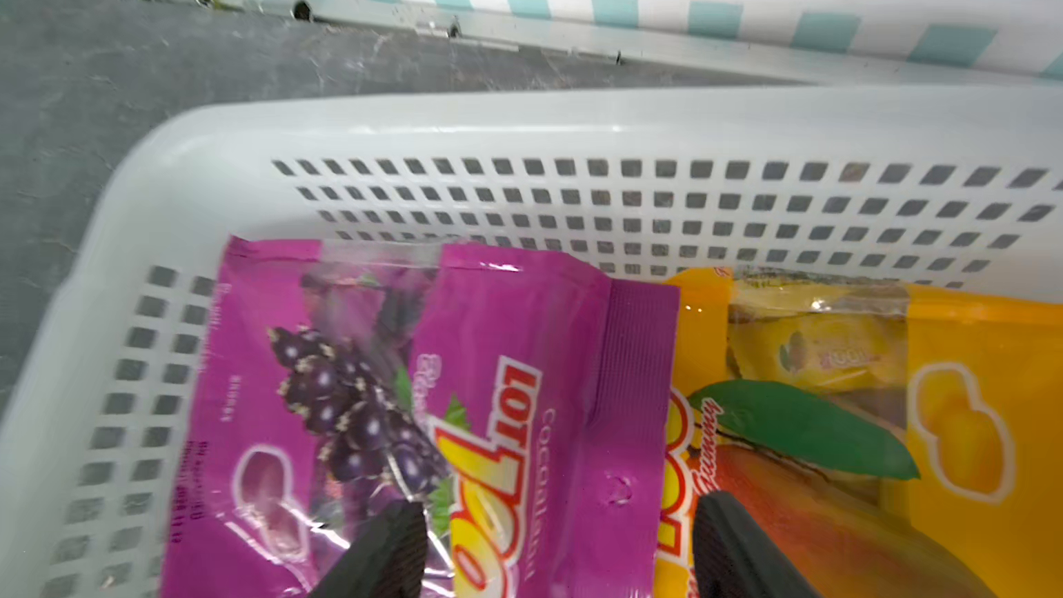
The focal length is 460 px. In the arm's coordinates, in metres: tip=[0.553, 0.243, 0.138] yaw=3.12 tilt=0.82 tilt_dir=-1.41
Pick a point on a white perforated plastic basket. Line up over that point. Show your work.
White perforated plastic basket: pixel (1039, 192)
Where the gripper would land: (614, 489)
Offset right in the image: about 0.141 m
Offset up in the image: about 0.086 m
Image right, in the arm's axes = (cos(yaw), sin(yaw)) = (cos(3.12), sin(3.12)) = (-1.000, 0.022)
Image up, in the arm's axes = (-sin(yaw), cos(yaw)) = (-0.022, -1.000)
Move = offset right * image right + offset up * image up = 0.141 * (-1.000, 0.022) + 0.086 * (-0.022, -1.000) = (-0.143, -0.083) m
Target = tip + move = (0.553, 0.243) + (-0.143, -0.083) = (0.410, 0.160) m
Distance to move = sqrt((-0.143)^2 + (-0.083)^2) = 0.165 m
Lined up before moving (within 0.02 m)? 0.165 >= 0.02, so no
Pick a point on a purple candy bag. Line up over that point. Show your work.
Purple candy bag: pixel (400, 393)
Where the gripper would land: (614, 489)
Offset right in the image: about -0.063 m
Offset up in the image: about 0.032 m
Image right, in the arm's axes = (cos(yaw), sin(yaw)) = (cos(3.12), sin(3.12)) = (-1.000, 0.022)
Image up, in the arm's axes = (-sin(yaw), cos(yaw)) = (-0.022, -1.000)
Move = offset right * image right + offset up * image up = -0.063 * (-1.000, 0.022) + 0.032 * (-0.022, -1.000) = (0.062, -0.033) m
Target = tip + move = (0.553, 0.243) + (0.062, -0.033) = (0.615, 0.210) m
Distance to move = sqrt(0.062^2 + (-0.033)^2) = 0.070 m
Lined up before moving (within 0.02 m)? 0.070 >= 0.02, so no
